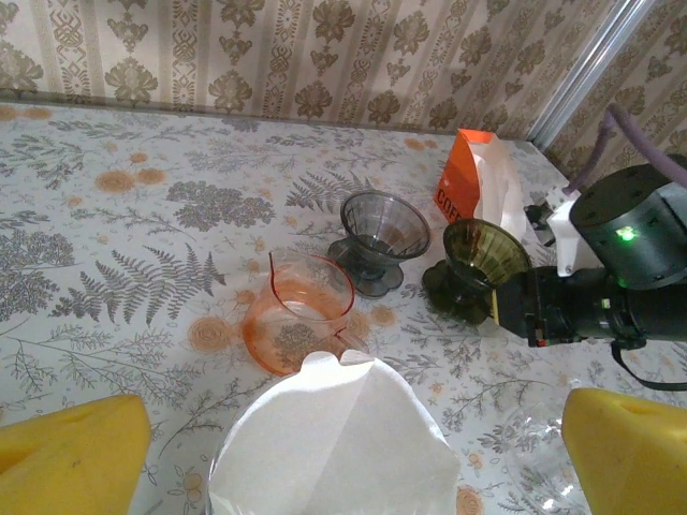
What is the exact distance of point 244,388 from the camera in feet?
1.228

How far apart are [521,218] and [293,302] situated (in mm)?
329

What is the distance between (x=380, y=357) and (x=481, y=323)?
5.91 inches

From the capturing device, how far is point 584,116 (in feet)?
2.928

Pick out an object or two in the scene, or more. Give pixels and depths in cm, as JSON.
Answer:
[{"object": "white coffee filter", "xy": [344, 440], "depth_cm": 21.8}, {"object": "smoke-tinted dripper", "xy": [483, 258], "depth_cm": 51.2}]

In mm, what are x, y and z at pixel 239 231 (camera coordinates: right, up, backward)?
(-128, 32, -500)

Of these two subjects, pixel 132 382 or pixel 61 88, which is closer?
pixel 132 382

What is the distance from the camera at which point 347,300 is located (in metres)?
0.401

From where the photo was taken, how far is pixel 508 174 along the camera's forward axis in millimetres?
552

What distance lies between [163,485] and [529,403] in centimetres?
36.7

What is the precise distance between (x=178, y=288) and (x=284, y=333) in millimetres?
118

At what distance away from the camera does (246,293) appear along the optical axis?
0.443 m

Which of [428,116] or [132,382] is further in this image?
[428,116]

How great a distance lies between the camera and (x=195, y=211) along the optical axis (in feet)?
1.642

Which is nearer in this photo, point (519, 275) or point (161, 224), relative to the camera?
point (519, 275)

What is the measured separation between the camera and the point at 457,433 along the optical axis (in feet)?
1.329

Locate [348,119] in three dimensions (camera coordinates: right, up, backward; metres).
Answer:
(0.002, 0.259, -0.781)

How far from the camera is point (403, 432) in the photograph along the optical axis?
202 mm
